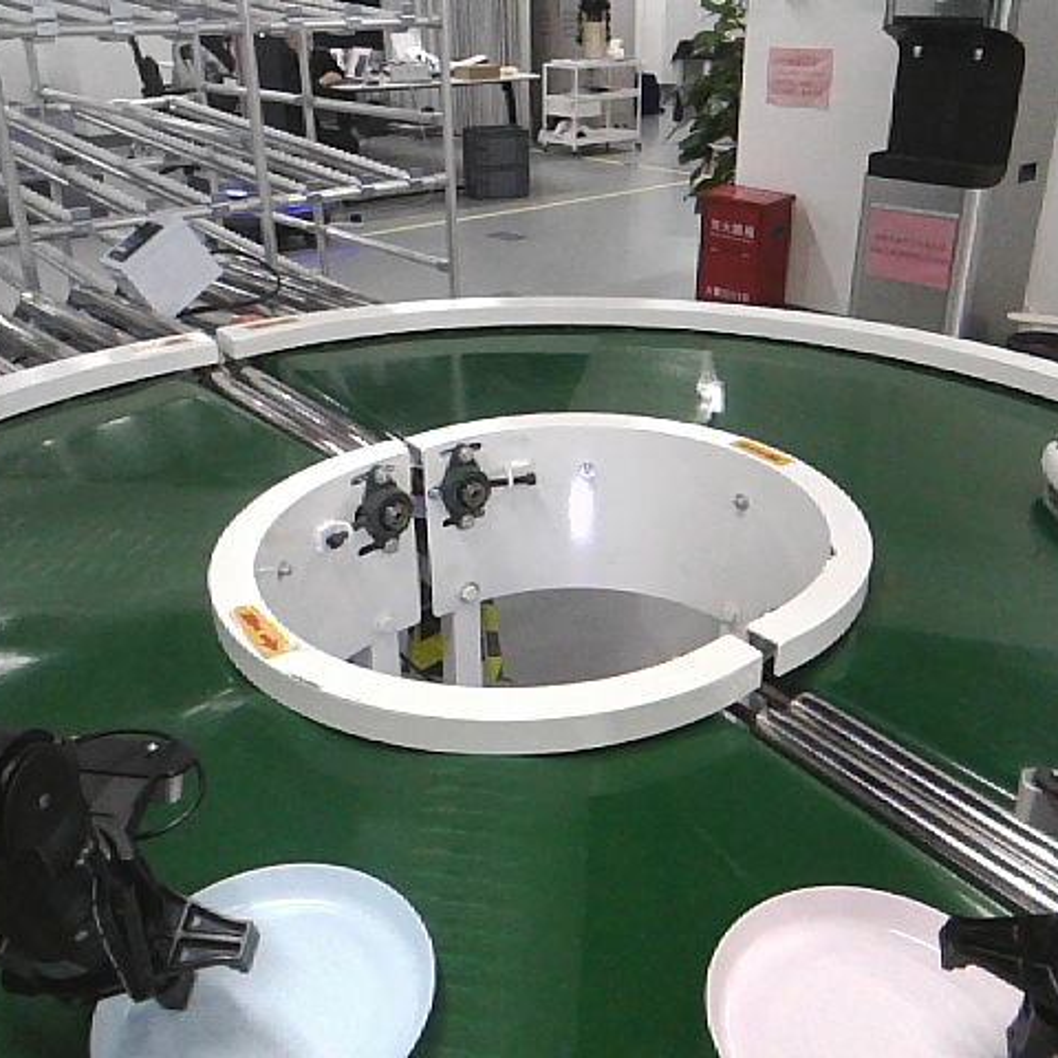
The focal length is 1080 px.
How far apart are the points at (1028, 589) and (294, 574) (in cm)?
73.3
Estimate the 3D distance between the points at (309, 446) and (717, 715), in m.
0.717
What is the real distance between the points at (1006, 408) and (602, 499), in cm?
63.0
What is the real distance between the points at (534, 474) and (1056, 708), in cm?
66.8
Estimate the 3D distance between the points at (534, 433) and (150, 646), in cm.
53.4
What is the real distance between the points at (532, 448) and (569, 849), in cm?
67.0
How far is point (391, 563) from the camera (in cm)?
126.7
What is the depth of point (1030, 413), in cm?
153.8
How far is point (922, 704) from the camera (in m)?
0.884
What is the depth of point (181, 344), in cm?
160.9
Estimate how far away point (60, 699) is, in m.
0.890
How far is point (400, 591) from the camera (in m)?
1.295
